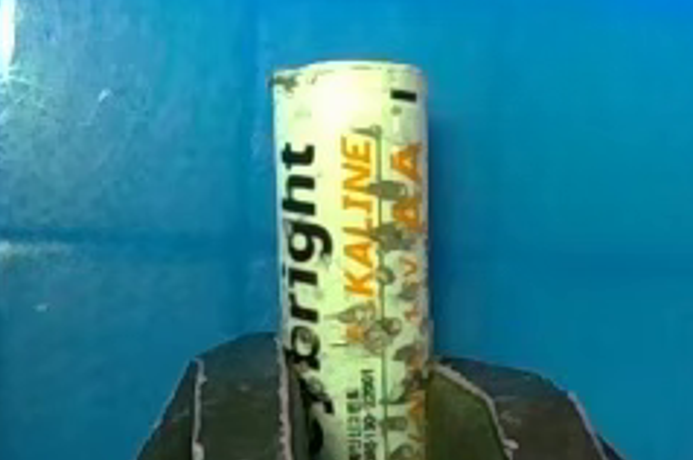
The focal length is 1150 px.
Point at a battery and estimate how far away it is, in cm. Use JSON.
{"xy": [350, 117], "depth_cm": 10.5}
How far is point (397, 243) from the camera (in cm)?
11.0
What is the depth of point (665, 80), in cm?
12.5
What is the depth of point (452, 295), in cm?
12.1
